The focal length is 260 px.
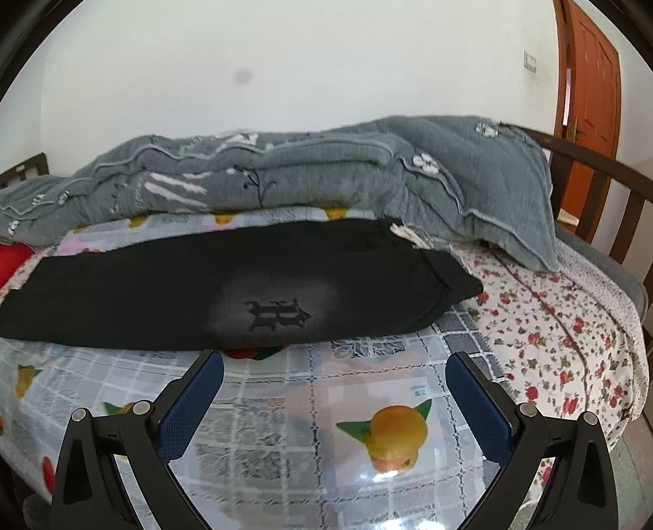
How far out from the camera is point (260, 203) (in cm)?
53.6

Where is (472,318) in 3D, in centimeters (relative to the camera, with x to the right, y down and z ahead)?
(19.2, 6.9, 30.1)

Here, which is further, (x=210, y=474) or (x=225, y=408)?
(x=225, y=408)

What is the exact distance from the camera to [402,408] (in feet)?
0.65

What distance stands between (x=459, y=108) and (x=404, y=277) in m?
0.82

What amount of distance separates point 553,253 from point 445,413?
0.45 metres

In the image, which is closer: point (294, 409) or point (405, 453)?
point (405, 453)

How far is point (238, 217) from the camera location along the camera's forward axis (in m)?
0.55

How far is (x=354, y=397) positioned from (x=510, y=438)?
176 mm

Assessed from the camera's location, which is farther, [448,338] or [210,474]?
[448,338]

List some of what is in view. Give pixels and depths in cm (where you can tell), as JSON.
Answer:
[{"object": "pants", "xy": [228, 286], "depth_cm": 31.7}, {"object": "wooden footboard", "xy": [593, 202]}]

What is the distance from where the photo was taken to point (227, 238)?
1.530 feet

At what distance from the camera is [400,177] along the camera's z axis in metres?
0.54

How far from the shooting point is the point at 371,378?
0.23 m

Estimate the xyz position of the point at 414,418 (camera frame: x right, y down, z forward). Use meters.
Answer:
(0.075, 0.132, 0.189)

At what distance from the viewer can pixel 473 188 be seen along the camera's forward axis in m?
0.47

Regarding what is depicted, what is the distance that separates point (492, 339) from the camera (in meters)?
0.26

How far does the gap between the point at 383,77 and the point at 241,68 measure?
459 millimetres
